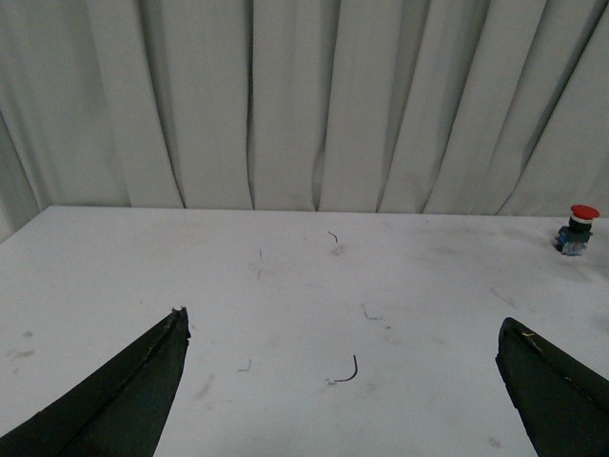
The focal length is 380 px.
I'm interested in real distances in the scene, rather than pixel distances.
How distant is point (239,325) from point (402,327)? 19.6 cm.
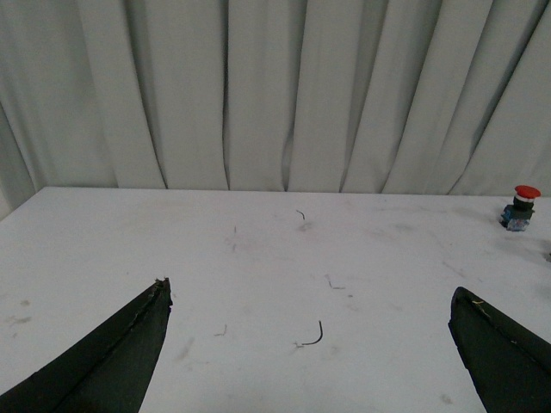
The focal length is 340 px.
How distant is point (152,127) from point (42,171)? 25.4 cm.
